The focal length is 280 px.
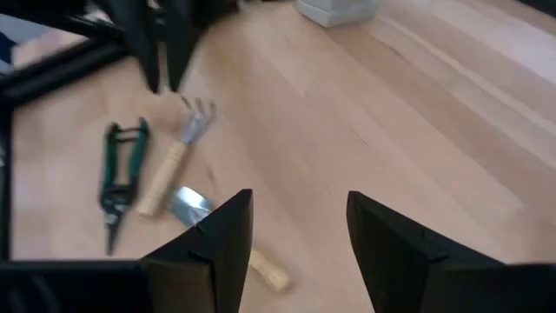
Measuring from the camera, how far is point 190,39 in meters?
0.15

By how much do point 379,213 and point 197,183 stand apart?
0.26m

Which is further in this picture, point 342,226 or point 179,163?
point 179,163

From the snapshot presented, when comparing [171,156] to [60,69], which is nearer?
[171,156]

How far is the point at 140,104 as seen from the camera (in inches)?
15.62

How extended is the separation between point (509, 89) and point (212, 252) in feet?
1.27

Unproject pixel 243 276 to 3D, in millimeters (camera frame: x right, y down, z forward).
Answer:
(-10, 39, 91)

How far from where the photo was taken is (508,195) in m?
0.26

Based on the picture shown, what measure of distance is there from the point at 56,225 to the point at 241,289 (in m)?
0.33

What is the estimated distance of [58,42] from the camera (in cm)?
50.6

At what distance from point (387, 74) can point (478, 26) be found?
0.490ft

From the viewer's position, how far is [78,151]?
1.210 feet

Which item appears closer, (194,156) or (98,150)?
(194,156)

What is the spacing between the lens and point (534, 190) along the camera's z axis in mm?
256

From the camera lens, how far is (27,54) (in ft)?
1.65

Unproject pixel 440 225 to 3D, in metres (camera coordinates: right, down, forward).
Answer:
(0.149, 0.063, 0.253)

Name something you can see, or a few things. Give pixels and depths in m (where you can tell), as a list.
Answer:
- shears (117,183): 0.329 m
- rake (175,156): 0.323 m
- trowel (198,216)

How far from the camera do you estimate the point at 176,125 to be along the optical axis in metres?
0.36
